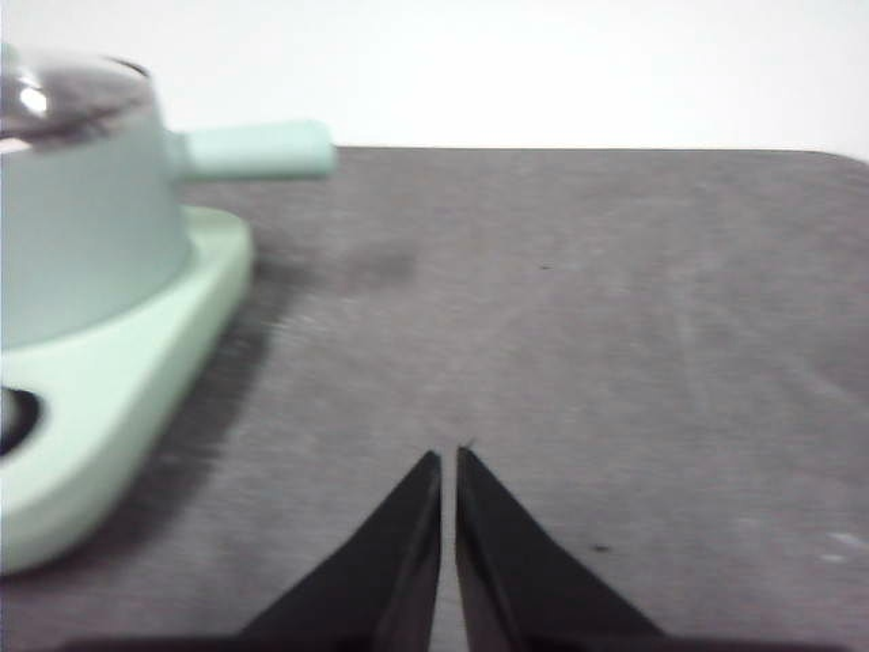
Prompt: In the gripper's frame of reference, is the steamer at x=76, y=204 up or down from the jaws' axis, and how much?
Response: You'd move 2.6cm up.

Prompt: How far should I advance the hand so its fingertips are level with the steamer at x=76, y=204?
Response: 15.4cm forward.

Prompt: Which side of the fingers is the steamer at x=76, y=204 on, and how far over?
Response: 15.5cm to the left, approximately.

